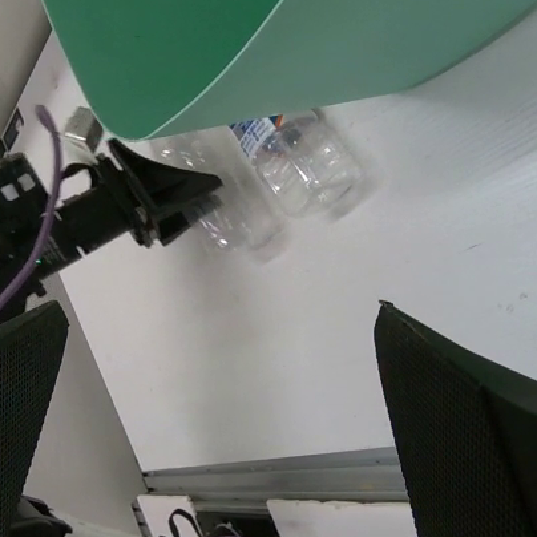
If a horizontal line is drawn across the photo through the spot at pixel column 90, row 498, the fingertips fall above it.
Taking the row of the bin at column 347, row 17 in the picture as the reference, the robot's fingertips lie below it.
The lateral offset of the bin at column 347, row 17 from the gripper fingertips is 5 cm right.
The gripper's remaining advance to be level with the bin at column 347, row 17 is 13 cm.
